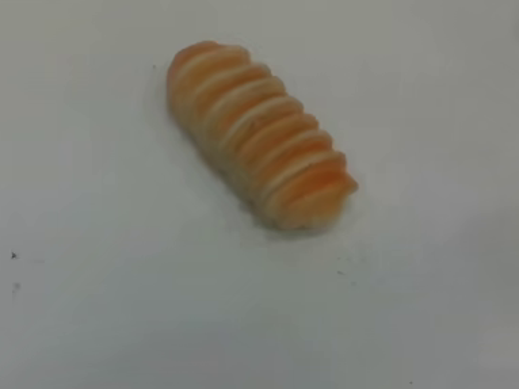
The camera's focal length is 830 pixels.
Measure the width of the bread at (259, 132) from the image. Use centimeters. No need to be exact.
About 6 centimeters
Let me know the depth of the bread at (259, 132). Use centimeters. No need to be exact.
About 46 centimeters
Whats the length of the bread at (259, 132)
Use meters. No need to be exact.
About 0.14 meters
